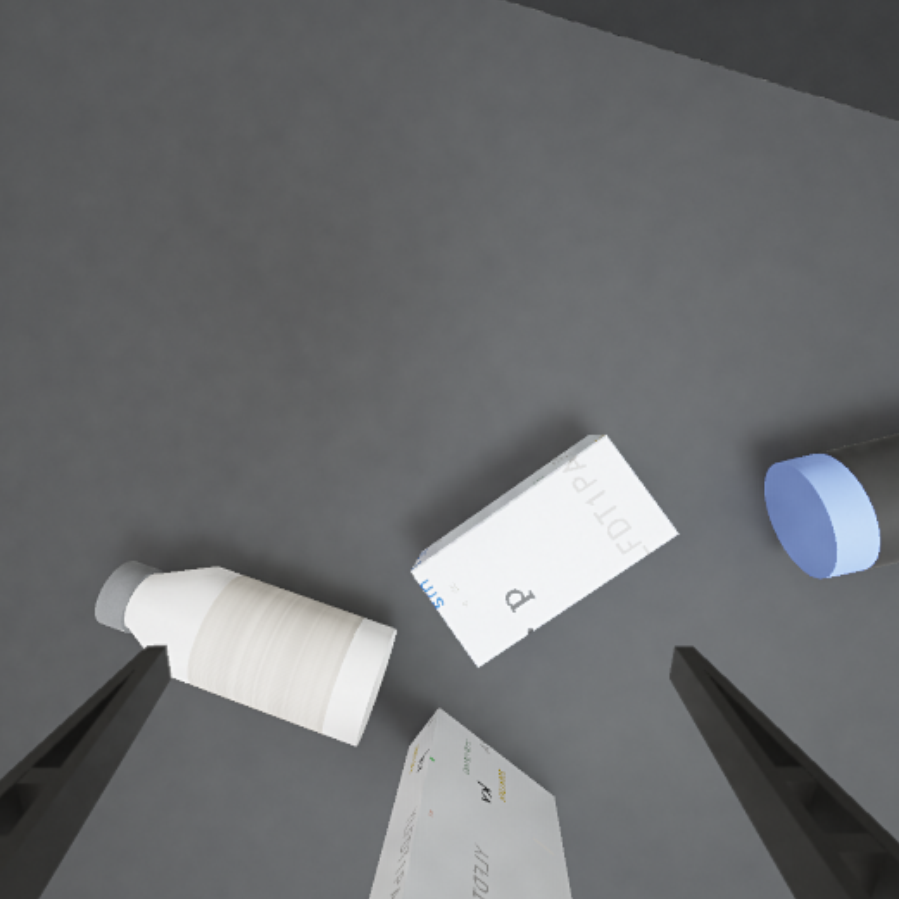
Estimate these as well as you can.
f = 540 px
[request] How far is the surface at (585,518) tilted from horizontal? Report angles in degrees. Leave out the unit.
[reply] 0
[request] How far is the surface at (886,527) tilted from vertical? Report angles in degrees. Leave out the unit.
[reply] 82
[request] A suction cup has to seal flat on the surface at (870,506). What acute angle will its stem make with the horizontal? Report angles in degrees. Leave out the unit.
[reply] 77
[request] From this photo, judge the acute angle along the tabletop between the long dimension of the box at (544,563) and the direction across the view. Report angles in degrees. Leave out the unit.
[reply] 36
